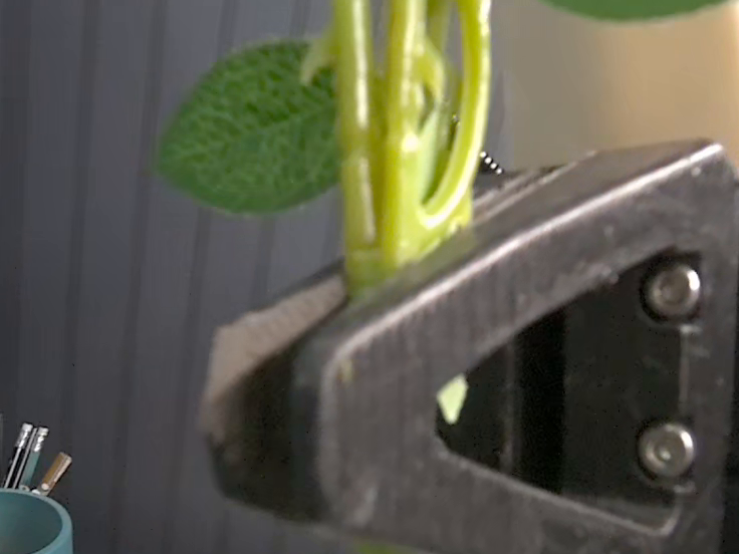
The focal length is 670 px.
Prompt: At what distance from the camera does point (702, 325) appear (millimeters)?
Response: About 89mm.

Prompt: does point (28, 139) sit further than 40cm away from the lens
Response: Yes.

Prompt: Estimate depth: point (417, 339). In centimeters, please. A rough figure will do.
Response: About 6cm.

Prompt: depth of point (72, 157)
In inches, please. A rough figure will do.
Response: About 24in.

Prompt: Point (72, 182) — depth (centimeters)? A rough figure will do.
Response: About 61cm.

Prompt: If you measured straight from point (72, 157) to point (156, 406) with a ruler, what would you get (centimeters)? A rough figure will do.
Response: About 22cm.

